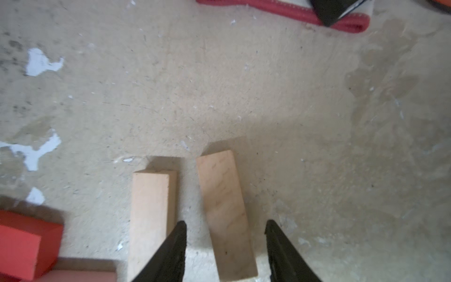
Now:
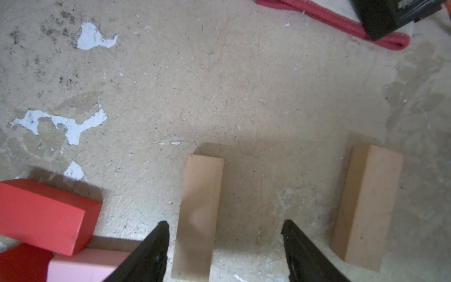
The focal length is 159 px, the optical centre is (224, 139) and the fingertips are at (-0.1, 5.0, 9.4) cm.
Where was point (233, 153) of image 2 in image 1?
[186, 165]
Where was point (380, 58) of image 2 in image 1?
[340, 44]
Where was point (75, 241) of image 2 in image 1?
[34, 266]
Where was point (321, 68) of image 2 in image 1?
[274, 64]
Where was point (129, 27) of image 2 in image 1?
[73, 48]
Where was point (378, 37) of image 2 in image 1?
[331, 21]
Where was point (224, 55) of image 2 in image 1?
[169, 63]
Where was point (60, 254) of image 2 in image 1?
[22, 279]
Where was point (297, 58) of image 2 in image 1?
[246, 57]
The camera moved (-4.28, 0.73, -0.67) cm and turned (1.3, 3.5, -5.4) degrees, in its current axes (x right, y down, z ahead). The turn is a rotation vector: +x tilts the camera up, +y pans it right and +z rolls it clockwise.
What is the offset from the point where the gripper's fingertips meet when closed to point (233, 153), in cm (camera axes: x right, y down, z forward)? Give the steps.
Same point in image 1: (186, 165)
Lens distortion: small
With the camera's turn undone = (186, 165) rotated by (-1.3, -3.5, 5.4) degrees = (173, 165)
Shift in x = 173 - 233 = -60 px
Pixels from centre = 173 - 224 = -51 px
Depth = (focal length * move right - pixels from centre * move ahead) / shift = (159 * (-4.28) - (-51) * (-0.67)) / (-60) = (-680.52 - 34.17) / (-60) = -714.69 / (-60) = 11.9 cm
Right of the camera: about 0.6 cm
Down from the camera: about 0.9 cm
From the fingertips = (right, down, depth) - fingertips = (0.6, 0.9, 11.9) - (-0.1, 5.0, 9.4) = (0.7, -4.1, 2.5) cm
Between the fingers? no
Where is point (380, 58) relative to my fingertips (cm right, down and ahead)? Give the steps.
Same point in image 1: (340, 44)
Lens distortion: small
With the camera's turn undone = (340, 44) rotated by (-1.3, -3.5, 5.4) degrees = (332, 63)
Shift in x = 332 - 380 = -48 px
Pixels from centre = 332 - 224 = 108 px
Depth = (focal length * move right - pixels from centre * move ahead) / shift = (159 * (-4.28) - 108 * (-0.67)) / (-48) = (-680.52 - (-72.36)) / (-48) = -608.16 / (-48) = 12.7 cm
Right of the camera: about 12.5 cm
Down from the camera: about -6.1 cm
From the fingertips = (right, down, depth) - fingertips = (12.5, -6.1, 12.7) - (-0.1, 5.0, 9.4) = (12.6, -11.1, 3.3) cm
Between the fingers? no
